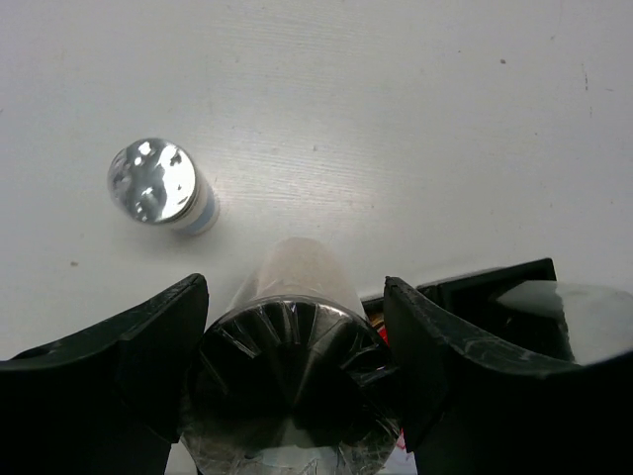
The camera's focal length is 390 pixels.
Query: What's the camera's distance to the held shaker seen at (293, 376)? A rough figure will do. Write numbers in words.
Result: eleven centimetres
Query: What's the camera's distance to the loose shaker seen at (158, 188)? A rough figure will do. Write numbers in words.
Result: twenty-six centimetres
Query: What's the camera's distance to the spot at (335, 119)? A rough figure will do. Write numbers in words.
Result: forty-three centimetres
Query: What's the camera's distance to the spot at (163, 324)? A rough figure will do. Write numbers in words.
Result: eleven centimetres
